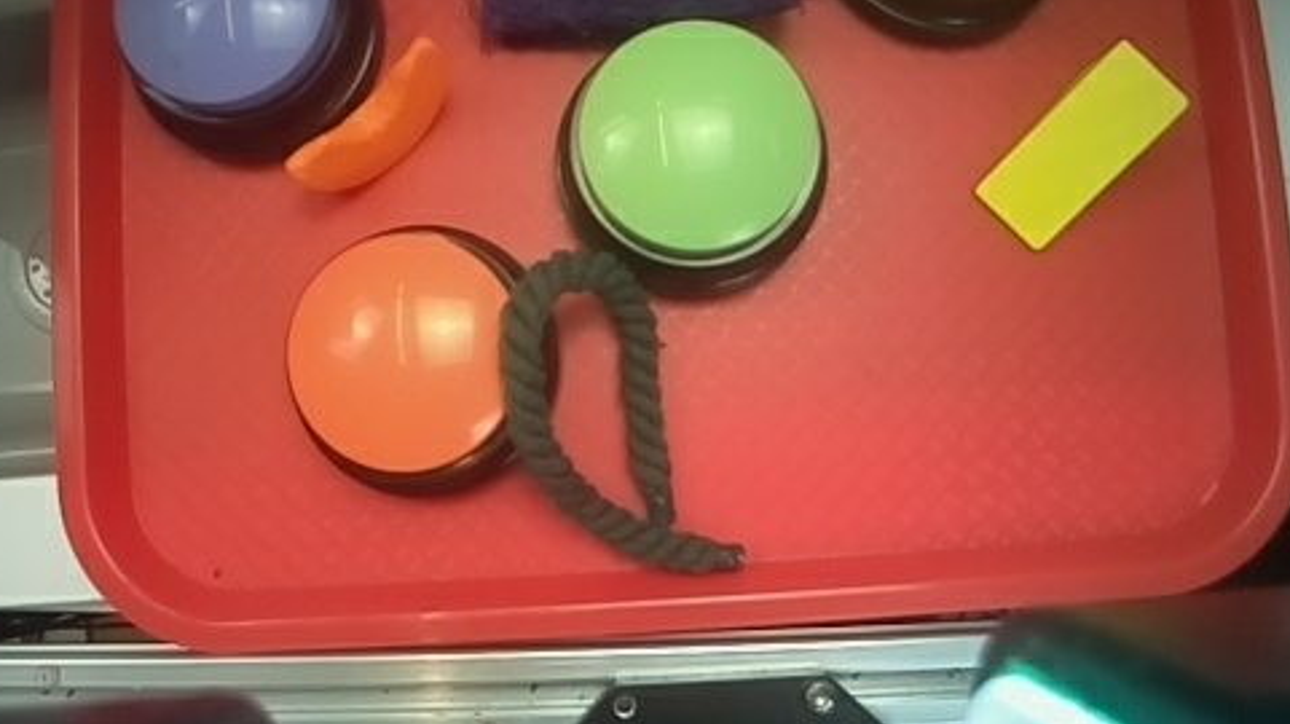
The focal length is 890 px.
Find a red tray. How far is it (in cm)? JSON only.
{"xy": [1015, 475], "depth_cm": 29.0}
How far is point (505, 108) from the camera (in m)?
0.292
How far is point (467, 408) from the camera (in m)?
0.258
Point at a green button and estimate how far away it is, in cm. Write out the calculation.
Location: (695, 143)
Opposite edges: (597, 69), (802, 233)
Span in pixels = sqrt((802 - 597)^2 + (233 - 69)^2) = 263 px
Real span: about 7.8 cm
Distance = focal length * real span / span in pixels = 890 * 7.8 / 263 = 26.4 cm
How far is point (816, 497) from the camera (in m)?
0.289
